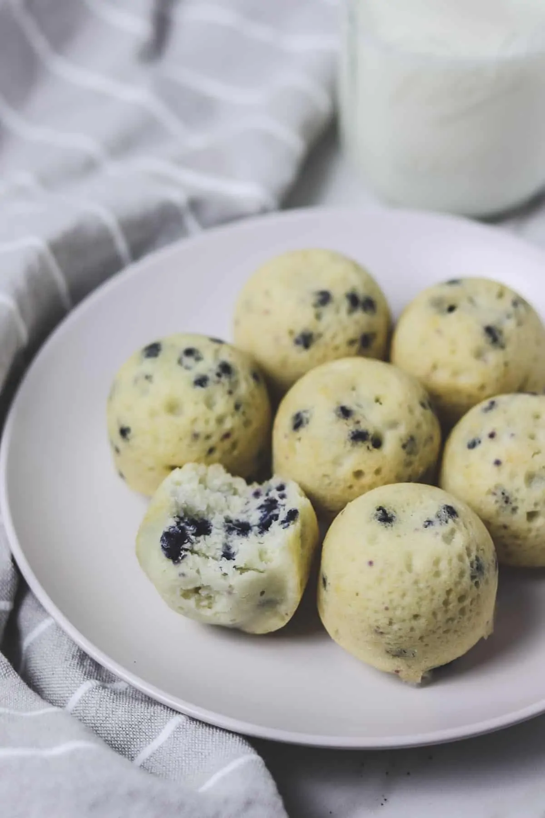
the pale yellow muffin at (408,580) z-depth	0.334m
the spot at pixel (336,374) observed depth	0.378m
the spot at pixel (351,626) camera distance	0.343m
